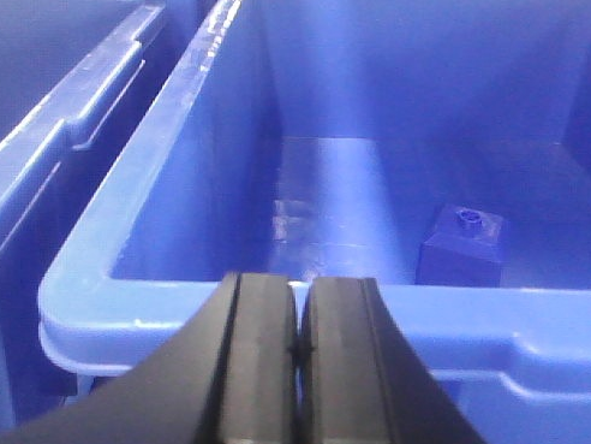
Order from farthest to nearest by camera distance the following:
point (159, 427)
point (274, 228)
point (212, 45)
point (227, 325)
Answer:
point (274, 228), point (212, 45), point (227, 325), point (159, 427)

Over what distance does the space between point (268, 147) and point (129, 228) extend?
15.83 inches

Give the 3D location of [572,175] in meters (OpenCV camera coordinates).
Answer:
(0.249, -0.043, 0.542)

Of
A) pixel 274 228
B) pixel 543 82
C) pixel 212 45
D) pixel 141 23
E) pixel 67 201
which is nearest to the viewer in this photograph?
pixel 67 201

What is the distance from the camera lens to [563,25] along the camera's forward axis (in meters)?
0.54

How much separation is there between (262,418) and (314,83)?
1.707 ft

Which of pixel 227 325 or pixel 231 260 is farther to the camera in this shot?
pixel 231 260

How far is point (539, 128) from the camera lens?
1.934 ft

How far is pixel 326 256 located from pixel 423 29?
253 millimetres

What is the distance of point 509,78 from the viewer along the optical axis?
56.8 centimetres

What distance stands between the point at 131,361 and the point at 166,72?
325 millimetres

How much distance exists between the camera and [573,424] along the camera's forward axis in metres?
0.15

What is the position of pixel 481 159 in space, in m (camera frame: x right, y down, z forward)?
(0.177, -0.060, 0.569)

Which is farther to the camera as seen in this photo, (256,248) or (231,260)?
(256,248)

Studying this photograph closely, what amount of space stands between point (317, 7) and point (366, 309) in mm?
481

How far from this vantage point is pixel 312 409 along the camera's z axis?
80mm

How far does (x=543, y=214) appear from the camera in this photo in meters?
0.49

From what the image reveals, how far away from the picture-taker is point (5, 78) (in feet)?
1.49

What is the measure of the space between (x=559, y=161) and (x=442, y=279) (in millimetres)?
285

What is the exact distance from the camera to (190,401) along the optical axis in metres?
0.07

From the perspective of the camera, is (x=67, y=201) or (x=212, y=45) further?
(x=212, y=45)

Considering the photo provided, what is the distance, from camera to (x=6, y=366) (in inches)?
7.95

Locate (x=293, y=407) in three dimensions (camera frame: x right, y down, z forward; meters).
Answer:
(0.000, 0.026, 0.085)
